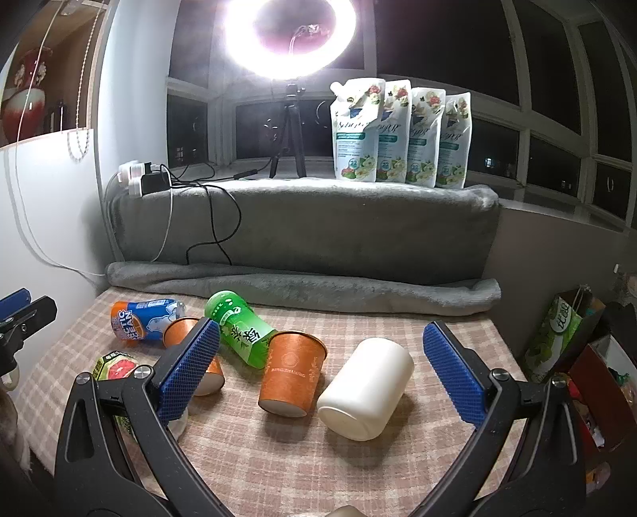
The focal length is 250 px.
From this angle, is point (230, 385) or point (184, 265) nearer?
point (230, 385)

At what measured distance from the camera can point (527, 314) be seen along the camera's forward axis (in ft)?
1.41

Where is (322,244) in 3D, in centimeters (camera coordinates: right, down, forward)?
(0.4, -1.1, 41.0)

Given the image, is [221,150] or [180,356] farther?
[221,150]

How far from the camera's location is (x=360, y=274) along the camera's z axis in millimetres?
425

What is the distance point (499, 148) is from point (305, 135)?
3.350 ft

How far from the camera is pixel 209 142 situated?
1.01 metres

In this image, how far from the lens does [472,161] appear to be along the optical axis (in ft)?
3.32

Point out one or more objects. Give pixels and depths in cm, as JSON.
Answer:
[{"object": "orange cup", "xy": [292, 367], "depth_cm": 22.7}, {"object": "green cup", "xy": [238, 327], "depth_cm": 28.3}, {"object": "white cup", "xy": [366, 390], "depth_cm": 19.0}, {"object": "checked tablecloth", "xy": [278, 457], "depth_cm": 17.5}, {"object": "grey blanket roll", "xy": [302, 286], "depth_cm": 39.9}]

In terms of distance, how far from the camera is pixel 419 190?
1.218ft

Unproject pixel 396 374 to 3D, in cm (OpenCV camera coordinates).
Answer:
(7.5, 12.0, 21.0)

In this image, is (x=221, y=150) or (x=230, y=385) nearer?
(x=230, y=385)

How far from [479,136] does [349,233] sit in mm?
1089

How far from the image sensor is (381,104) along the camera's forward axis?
0.40m

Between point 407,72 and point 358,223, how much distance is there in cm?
97.6

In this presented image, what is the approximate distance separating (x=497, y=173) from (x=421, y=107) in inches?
37.39

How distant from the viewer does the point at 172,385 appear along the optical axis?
0.211 ft

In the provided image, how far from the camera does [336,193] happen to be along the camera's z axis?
1.239ft
